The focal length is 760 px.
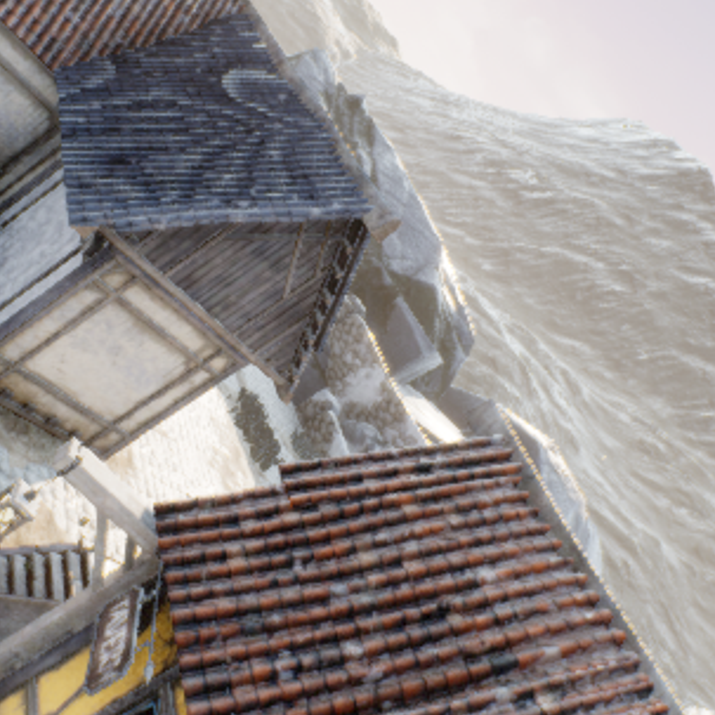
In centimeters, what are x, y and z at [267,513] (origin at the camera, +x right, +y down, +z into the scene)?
(-85, 141, 708)

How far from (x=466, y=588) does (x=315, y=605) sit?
1.38 meters

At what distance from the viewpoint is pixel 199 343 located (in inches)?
438

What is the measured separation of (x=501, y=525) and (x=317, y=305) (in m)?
4.89

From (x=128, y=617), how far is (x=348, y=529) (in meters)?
2.05

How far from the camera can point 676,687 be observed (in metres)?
44.7

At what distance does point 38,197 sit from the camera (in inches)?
446

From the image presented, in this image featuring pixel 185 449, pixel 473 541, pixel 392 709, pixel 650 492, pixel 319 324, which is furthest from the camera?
pixel 650 492

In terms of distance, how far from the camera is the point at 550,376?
6866 cm

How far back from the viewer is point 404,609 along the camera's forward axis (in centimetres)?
679

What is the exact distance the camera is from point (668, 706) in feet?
21.6

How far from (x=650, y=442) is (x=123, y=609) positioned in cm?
7517

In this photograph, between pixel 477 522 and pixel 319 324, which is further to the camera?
pixel 319 324

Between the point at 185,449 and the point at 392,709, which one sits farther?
the point at 185,449

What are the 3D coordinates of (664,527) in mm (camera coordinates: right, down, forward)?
(24094, 13137, 63541)

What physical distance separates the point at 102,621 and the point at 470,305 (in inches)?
2009

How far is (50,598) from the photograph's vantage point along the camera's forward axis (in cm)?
881

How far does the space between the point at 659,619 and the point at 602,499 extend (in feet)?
27.6

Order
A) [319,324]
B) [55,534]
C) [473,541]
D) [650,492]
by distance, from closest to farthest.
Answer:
[473,541] → [55,534] → [319,324] → [650,492]

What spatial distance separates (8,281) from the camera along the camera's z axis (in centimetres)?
1051

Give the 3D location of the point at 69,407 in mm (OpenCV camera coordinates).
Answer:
(-4334, 714, 11135)

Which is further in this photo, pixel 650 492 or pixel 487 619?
pixel 650 492

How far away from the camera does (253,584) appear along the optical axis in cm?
658
